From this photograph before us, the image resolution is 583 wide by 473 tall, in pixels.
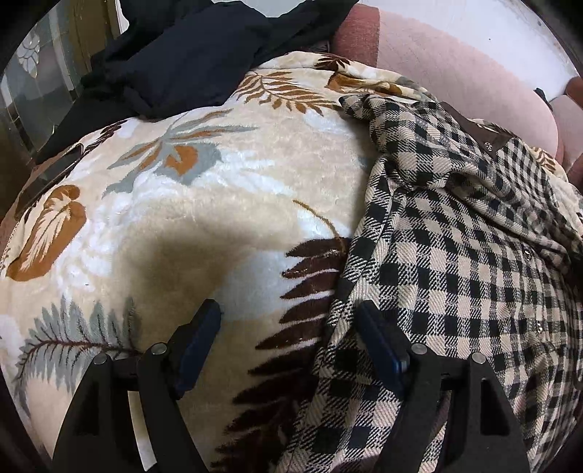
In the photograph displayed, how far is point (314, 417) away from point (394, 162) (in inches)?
6.94

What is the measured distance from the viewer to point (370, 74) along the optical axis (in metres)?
0.31

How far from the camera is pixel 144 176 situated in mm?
151

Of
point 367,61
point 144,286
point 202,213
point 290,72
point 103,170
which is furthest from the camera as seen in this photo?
point 367,61

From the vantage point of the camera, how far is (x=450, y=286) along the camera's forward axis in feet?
0.39

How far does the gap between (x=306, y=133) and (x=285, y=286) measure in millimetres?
158

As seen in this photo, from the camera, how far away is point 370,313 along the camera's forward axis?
0.305ft

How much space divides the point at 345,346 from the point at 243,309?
55 mm

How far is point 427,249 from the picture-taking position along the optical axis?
0.422ft

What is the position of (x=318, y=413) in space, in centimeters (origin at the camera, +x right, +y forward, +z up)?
(1.2, 7.6, -7.4)

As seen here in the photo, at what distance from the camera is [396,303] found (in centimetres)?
11.3

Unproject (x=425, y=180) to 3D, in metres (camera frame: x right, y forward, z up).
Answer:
(0.105, 0.146, 0.048)

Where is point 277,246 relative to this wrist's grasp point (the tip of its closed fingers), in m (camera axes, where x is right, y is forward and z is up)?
(-0.007, 0.004, 0.032)

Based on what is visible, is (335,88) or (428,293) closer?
(428,293)

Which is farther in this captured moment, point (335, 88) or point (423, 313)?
point (335, 88)

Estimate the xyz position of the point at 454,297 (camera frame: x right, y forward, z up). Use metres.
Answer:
(0.109, 0.116, -0.036)

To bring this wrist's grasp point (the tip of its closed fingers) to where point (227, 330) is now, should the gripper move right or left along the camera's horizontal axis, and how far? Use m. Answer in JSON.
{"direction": "left", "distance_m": 0.032}

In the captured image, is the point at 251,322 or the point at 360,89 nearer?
the point at 251,322

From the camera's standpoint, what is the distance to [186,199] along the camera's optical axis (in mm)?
130

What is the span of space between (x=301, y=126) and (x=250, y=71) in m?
0.20

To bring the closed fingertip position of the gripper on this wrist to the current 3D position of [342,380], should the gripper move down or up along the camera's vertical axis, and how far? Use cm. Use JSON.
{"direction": "down", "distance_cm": 2.6}

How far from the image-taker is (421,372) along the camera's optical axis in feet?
0.18

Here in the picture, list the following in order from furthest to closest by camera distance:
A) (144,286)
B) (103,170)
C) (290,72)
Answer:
(290,72) → (103,170) → (144,286)

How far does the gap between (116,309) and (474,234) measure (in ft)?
0.86

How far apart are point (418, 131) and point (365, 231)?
0.370ft

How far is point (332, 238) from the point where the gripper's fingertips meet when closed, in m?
0.05

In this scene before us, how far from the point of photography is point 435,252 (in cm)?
12.8
